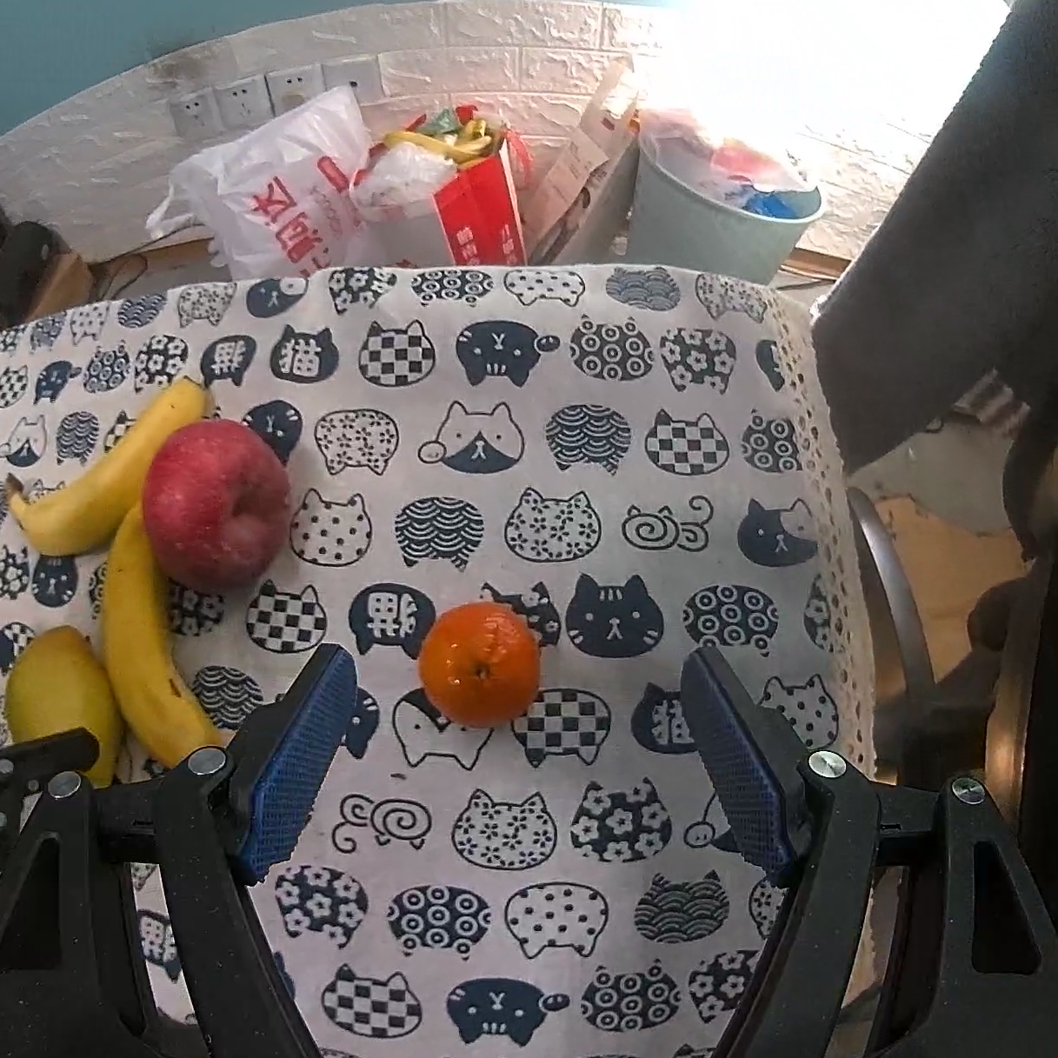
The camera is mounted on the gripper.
- Quick one: is the orange at 481,656 under 80 mm wide? Reply YES or NO.
- YES.
- Give the 3D distance separating the orange at 481,656 and the red apple at 216,495. I need it in mm. Reply in plain English.
- The direct distance between the orange at 481,656 and the red apple at 216,495 works out to 119 mm.
